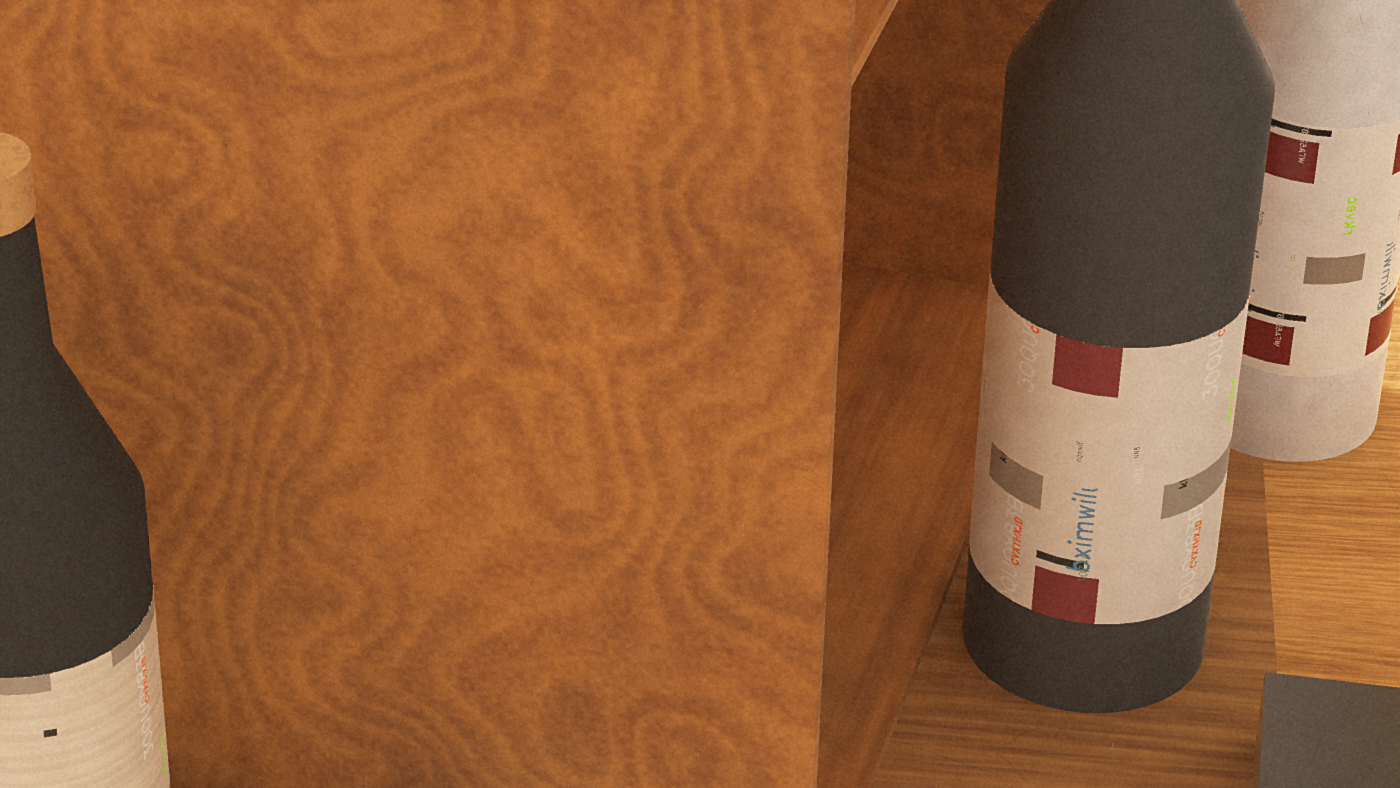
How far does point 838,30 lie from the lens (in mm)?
950

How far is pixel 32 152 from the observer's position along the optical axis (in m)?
1.052

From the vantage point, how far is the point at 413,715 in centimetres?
113.1

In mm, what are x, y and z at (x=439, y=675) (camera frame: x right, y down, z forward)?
(-83, 89, 1118)

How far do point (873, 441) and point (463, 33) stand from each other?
429mm

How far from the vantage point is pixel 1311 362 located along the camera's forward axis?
4.439 ft

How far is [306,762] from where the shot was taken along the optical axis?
3.792 ft

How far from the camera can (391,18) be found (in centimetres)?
98.9

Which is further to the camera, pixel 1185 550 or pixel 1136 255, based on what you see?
pixel 1185 550

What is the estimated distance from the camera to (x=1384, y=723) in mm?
1196

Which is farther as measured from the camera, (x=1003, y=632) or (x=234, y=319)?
(x=1003, y=632)

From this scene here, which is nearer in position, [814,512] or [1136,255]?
[814,512]

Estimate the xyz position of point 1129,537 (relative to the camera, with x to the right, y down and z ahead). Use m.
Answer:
(0.147, 0.049, 1.205)

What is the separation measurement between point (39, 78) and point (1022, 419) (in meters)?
0.357

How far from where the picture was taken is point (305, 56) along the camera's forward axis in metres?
1.005

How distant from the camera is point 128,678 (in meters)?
1.039

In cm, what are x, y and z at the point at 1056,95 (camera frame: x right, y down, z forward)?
(11.4, -9.6, 112.8)

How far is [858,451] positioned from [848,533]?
0.178ft

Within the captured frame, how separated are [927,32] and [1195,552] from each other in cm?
28.7

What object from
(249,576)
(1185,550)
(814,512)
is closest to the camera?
(814,512)

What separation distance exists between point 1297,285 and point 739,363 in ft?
1.256

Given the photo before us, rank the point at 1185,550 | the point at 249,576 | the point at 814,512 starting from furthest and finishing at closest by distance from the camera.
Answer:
the point at 1185,550, the point at 249,576, the point at 814,512

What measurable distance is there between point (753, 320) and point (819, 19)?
0.332 ft
